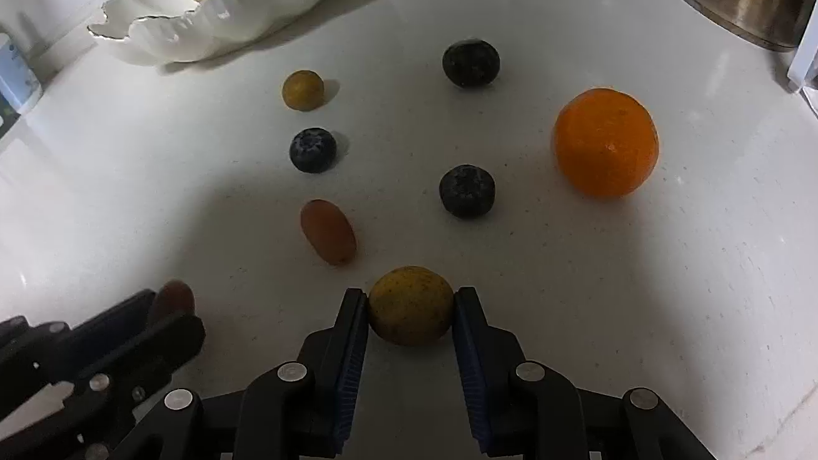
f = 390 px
Tell me the distance between the camera and the yellow round fruit at (409,300). (Unit: cm) No need to be exact. Spell it out.
Answer: Eleven centimetres.
Would you say the yellow round fruit at (409,300) is wider than 4.8 centimetres? True or false?
Answer: False.
